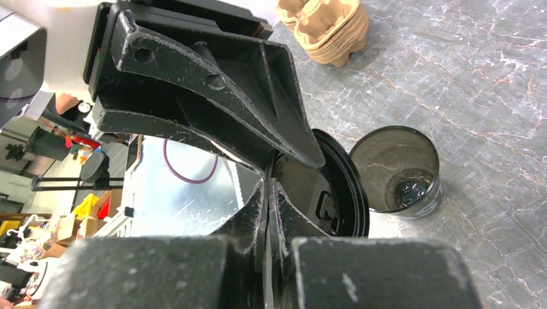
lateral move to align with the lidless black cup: 14.3 centimetres right
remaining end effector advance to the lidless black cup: 12.4 centimetres
